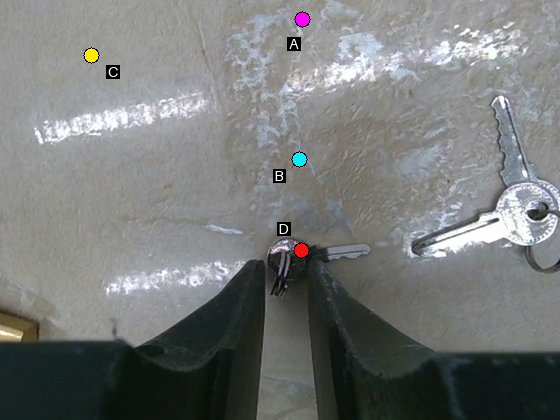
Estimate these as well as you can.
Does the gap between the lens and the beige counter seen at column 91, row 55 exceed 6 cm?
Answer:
yes
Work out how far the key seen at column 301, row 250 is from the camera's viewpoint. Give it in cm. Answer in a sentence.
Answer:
I'd say 15.1 cm.
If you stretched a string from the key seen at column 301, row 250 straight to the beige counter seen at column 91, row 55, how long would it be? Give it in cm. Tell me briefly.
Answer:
Roughly 9.7 cm in a straight line.
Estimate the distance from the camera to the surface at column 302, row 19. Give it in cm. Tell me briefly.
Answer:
Depth: 13.7 cm.
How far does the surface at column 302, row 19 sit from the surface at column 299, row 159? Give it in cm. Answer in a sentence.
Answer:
I get 4.3 cm.
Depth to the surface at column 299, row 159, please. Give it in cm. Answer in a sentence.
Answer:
I'd estimate 14.5 cm.
